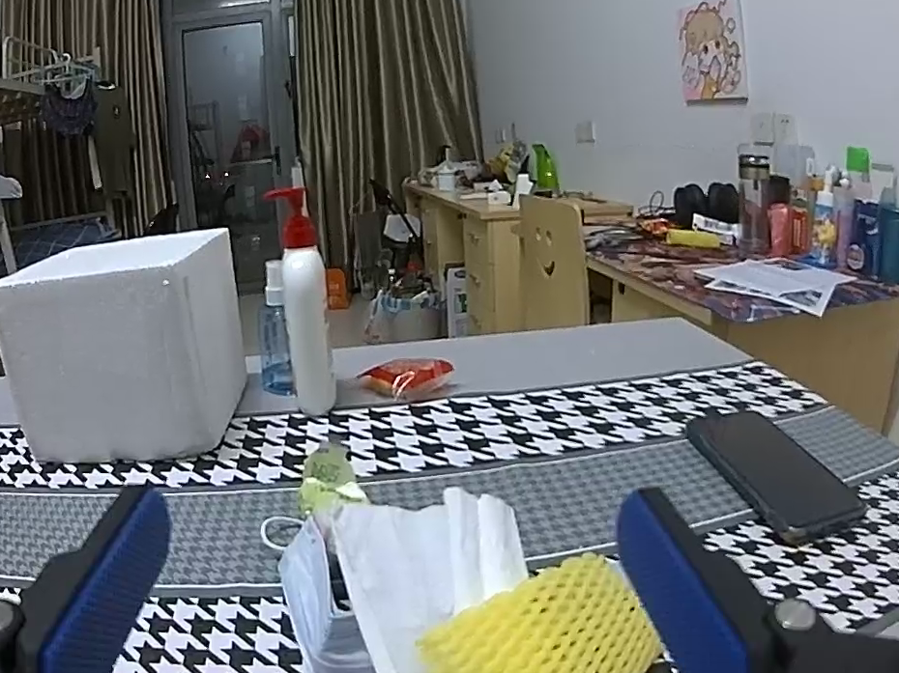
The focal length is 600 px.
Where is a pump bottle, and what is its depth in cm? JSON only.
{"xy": [306, 317], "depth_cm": 49.7}
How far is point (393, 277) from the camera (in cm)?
322.3
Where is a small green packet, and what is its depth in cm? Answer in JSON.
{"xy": [329, 476], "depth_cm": 35.9}
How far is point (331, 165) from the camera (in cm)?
382.3
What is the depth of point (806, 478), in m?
0.326
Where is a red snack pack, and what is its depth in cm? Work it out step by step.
Pixel: (406, 377)
Opposite edges: (361, 378), (448, 378)
Size in the image = 448 - 361 = 87 px
Real size ~ 8.4 cm
Distance from the camera = focal length * real size / size in the image = 600 * 8.4 / 87 = 57.9 cm
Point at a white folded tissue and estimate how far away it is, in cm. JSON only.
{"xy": [440, 558], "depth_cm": 26.0}
